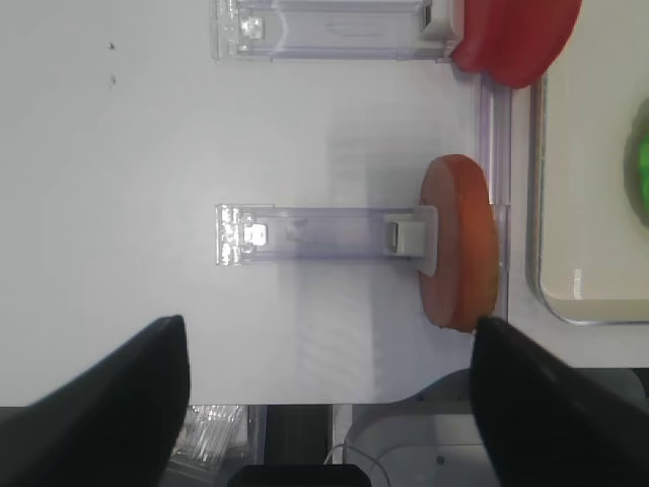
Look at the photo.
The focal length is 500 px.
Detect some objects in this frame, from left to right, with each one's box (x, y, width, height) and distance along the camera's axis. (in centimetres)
clear plastic container: [171, 405, 74, 70], 33.0 cm
clear plastic container: [211, 0, 246, 60], 31.1 cm
clear plastic rail: [216, 204, 220, 62], 31.7 cm
orange oval object: [419, 154, 80, 179], 23.1 cm
beige tray: [532, 0, 117, 323], 32.8 cm

